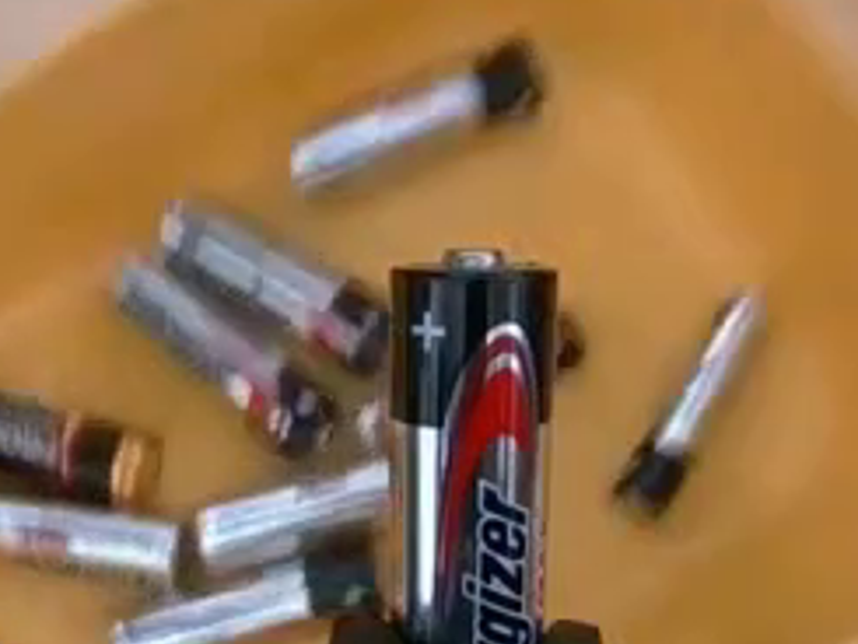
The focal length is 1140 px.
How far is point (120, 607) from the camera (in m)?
0.21
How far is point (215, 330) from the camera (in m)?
0.20
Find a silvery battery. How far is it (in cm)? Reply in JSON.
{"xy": [68, 537], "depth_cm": 20.1}
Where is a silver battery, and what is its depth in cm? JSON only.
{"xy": [260, 530], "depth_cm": 19.8}
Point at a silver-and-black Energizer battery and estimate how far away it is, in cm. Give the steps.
Location: (471, 306)
Edges: (400, 535), (544, 539)
Size in pixels = √((544 - 400)² + (539 - 535)²) = 144 px
Physical size ≈ 1.2 cm
Distance from the camera = focal length · physical size / size in pixels = 1140 · 1.2 / 144 = 9.5 cm
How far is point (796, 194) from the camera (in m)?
0.20
